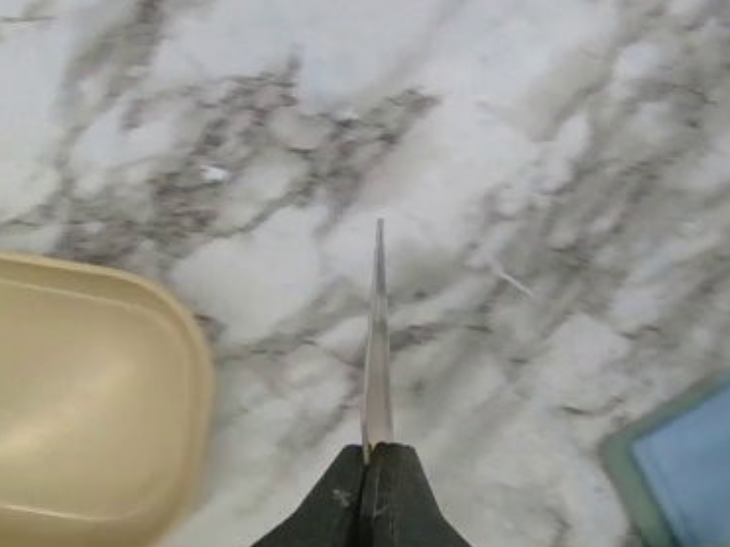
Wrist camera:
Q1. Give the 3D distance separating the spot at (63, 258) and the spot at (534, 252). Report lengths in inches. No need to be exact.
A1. About 7in, straight-line.

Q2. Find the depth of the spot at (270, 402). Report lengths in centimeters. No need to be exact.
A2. The camera is 33cm from the spot at (270, 402).

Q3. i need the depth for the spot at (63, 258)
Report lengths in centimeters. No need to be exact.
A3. That's 32cm.

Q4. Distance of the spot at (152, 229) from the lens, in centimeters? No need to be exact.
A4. Its depth is about 33cm.

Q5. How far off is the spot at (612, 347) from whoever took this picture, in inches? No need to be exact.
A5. Around 13in.

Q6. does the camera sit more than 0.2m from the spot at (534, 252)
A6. yes

